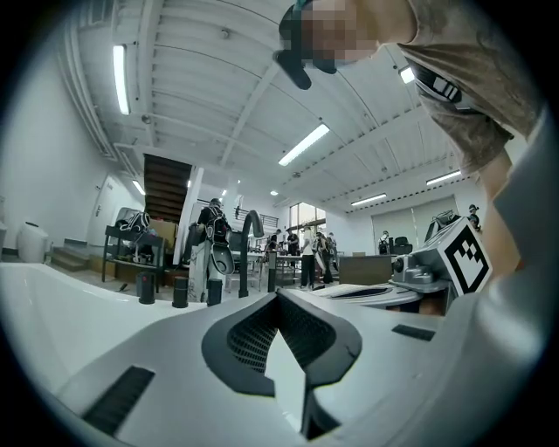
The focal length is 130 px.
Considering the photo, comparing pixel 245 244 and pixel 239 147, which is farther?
pixel 239 147

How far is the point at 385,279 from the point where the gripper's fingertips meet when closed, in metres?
1.18

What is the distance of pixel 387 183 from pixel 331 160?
6.792 ft

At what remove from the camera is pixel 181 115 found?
1.58 meters

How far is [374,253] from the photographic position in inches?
179.85

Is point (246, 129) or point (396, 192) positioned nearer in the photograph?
point (246, 129)

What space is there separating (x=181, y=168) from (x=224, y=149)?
1323mm

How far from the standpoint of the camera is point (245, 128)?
204.9 cm

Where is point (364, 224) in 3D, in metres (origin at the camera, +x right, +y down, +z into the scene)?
(3.551, 0.046, 4.952)

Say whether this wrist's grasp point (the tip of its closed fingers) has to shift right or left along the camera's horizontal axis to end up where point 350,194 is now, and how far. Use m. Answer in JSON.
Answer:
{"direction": "right", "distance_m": 2.384}

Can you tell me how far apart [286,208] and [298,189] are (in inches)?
67.94

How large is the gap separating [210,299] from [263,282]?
3145 millimetres

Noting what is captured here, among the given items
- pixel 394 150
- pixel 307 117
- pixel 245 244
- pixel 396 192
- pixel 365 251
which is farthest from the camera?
pixel 365 251

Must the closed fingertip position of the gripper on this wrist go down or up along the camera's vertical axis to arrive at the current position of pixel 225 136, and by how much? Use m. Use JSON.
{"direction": "up", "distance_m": 1.581}

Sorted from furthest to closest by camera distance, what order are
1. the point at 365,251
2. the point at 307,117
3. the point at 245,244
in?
1. the point at 365,251
2. the point at 307,117
3. the point at 245,244

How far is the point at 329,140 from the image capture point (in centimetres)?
220.9

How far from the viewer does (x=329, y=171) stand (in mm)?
3159

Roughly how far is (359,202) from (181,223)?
5048 mm

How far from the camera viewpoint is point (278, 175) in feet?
11.51

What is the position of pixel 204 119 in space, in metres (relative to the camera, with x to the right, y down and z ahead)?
(-1.294, -1.818, 1.750)

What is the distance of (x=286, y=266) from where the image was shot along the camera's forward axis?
3.31 metres

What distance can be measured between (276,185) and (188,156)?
2.39m

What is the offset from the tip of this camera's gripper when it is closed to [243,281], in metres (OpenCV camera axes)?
(-0.128, 0.139, 0.299)

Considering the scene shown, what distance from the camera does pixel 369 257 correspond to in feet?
3.12

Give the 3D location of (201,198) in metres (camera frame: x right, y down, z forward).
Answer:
(-3.681, -1.186, 5.640)

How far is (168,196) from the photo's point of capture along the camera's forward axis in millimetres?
3044

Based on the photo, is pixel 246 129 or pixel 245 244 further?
pixel 246 129
